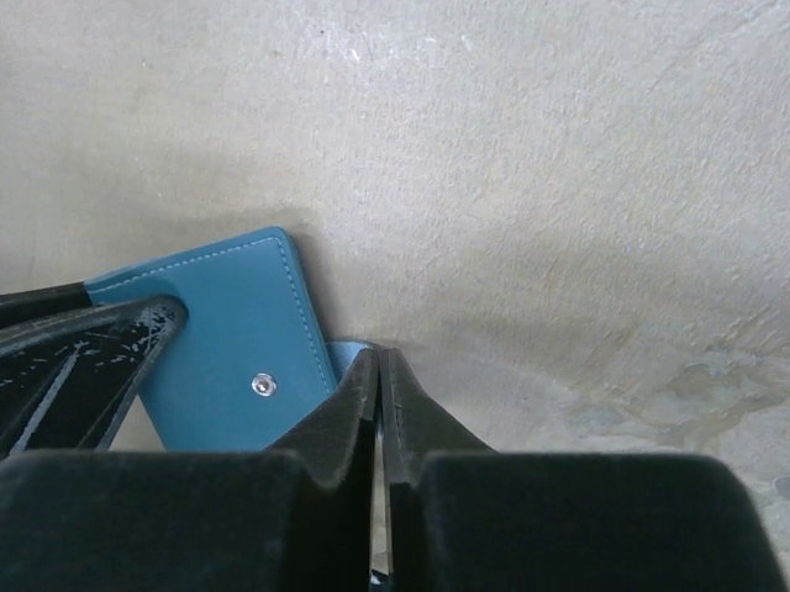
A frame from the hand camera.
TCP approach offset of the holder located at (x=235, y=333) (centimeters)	2.6
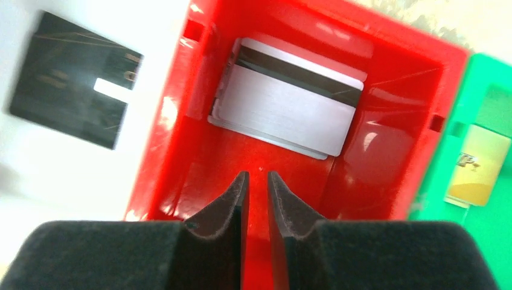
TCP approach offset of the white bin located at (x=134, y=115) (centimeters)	4.4
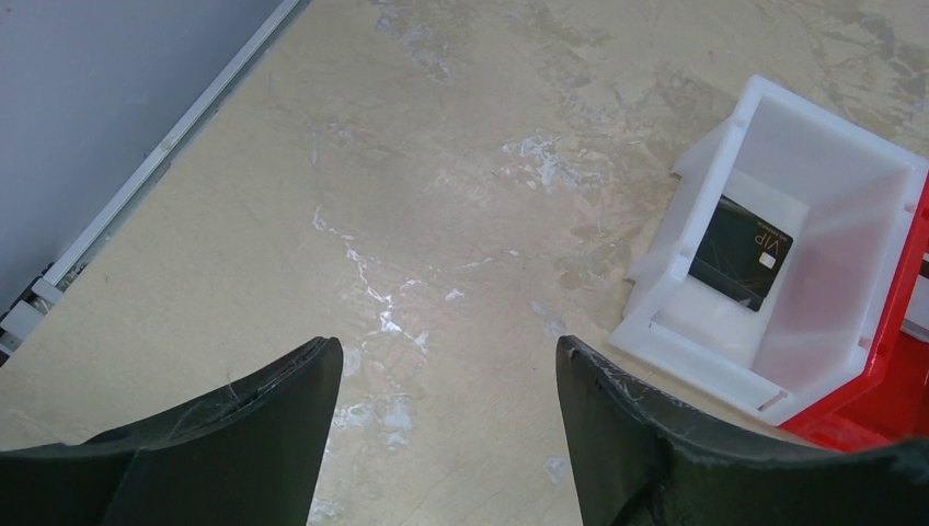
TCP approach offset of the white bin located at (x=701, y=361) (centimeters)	7.0
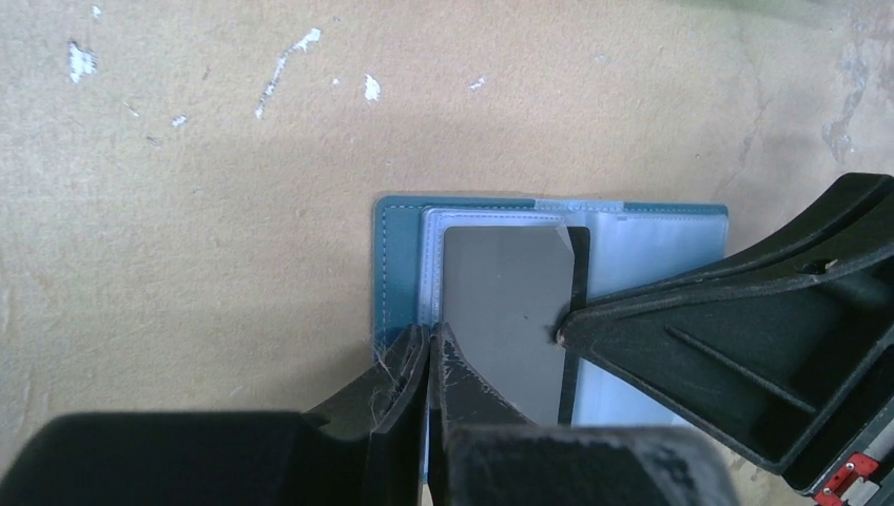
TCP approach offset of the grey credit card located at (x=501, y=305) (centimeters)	1.7
